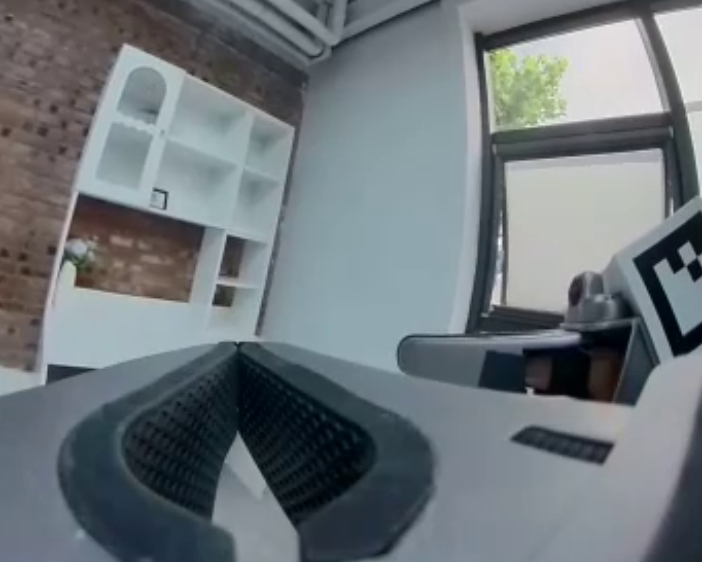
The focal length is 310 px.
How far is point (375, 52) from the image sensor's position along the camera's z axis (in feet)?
5.294

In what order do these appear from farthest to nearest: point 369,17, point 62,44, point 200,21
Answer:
point 369,17 → point 200,21 → point 62,44

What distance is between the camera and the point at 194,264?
1.548m

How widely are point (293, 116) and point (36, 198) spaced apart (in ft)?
5.422

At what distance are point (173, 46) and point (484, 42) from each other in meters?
1.770

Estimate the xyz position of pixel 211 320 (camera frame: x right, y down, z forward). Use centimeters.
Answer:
(-70.7, 23.4, 155.0)

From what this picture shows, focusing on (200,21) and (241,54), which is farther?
(241,54)

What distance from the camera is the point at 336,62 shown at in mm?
1781

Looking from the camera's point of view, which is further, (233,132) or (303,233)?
(303,233)

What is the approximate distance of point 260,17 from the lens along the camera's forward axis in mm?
1267

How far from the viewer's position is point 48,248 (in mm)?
930

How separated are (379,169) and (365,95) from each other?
19.44 inches

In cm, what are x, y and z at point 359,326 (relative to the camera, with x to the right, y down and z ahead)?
(4.3, 22.2, 162.8)

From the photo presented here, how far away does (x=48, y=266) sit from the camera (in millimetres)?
949

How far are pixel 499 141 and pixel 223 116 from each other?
1.441 m

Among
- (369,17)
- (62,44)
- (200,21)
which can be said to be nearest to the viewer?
(62,44)

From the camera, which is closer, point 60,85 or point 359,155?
point 60,85

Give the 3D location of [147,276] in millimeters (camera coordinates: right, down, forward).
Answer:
(-989, 28, 1343)

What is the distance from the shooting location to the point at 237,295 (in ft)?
5.459

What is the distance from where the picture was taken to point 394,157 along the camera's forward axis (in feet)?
5.103

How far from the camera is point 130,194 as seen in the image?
93.7cm

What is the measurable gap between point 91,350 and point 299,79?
2078 millimetres

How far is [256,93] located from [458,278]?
1.523m
